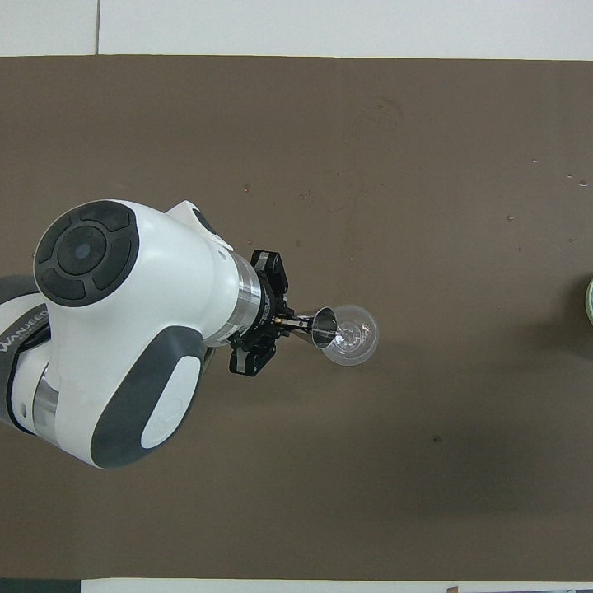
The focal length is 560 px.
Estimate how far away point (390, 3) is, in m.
0.913
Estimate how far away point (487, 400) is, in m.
0.841
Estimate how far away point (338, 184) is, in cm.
87.6
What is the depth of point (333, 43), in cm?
90.6
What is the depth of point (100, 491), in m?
0.817
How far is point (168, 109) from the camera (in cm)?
88.8
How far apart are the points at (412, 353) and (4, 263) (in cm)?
63.3
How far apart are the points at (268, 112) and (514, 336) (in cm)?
51.4
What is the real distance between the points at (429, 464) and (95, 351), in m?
0.608
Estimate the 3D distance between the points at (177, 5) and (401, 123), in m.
0.412
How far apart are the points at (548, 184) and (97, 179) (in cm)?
70.2
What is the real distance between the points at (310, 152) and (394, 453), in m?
0.476
